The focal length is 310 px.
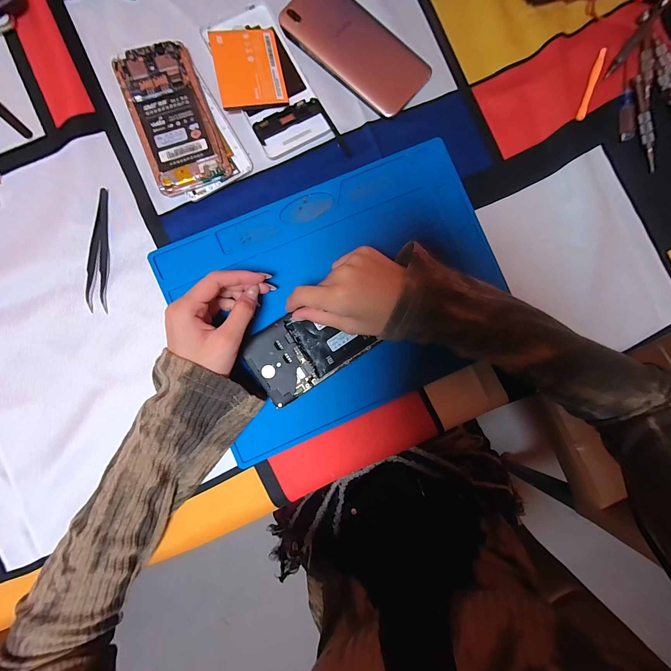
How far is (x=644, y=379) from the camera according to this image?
0.878 feet

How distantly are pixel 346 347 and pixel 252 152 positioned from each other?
0.716 ft

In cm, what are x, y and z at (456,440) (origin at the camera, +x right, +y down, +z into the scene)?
(19.6, 17.0, 49.4)

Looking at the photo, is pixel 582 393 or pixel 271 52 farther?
pixel 271 52

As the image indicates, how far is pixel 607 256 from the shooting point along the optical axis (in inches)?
12.88

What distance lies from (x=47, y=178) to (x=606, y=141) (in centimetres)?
57.1

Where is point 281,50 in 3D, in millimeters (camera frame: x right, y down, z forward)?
(-55, -292, 314)

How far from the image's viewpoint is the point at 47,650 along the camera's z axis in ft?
0.758

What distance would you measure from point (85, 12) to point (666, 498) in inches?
26.19

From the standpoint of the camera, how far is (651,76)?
1.078 feet

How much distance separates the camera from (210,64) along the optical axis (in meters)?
0.305

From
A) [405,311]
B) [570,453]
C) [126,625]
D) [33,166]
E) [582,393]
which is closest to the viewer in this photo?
[405,311]

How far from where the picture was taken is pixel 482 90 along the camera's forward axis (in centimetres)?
32.6

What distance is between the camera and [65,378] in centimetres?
29.3

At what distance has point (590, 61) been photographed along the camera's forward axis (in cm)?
33.0

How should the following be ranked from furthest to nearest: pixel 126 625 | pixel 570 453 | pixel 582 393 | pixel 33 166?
pixel 126 625
pixel 570 453
pixel 33 166
pixel 582 393

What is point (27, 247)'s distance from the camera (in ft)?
0.954

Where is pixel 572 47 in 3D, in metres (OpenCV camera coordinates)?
(0.254, -0.309, 0.329)

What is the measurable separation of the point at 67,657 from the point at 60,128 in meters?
0.460

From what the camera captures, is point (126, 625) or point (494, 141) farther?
point (126, 625)

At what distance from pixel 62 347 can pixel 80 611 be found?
0.722 ft

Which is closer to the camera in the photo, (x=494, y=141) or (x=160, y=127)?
(x=160, y=127)

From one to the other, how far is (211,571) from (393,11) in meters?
1.447
